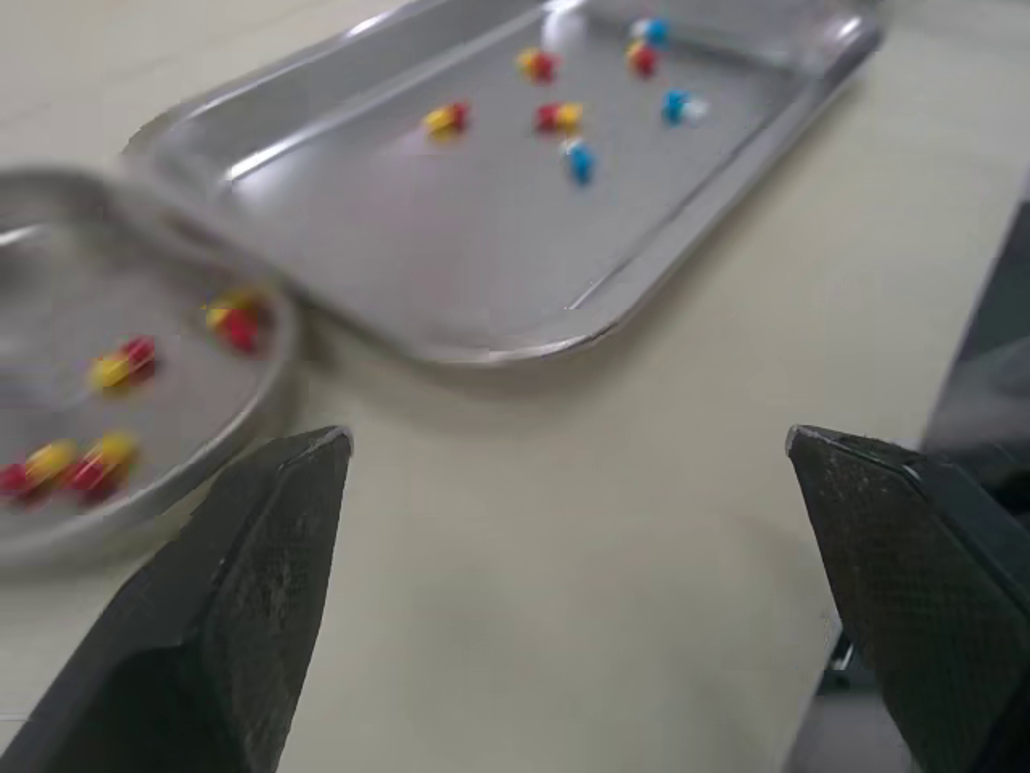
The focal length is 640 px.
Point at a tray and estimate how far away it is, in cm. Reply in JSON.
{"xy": [245, 165], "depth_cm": 26.3}
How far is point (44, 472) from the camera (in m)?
0.164
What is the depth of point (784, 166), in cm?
25.0
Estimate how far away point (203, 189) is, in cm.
24.2
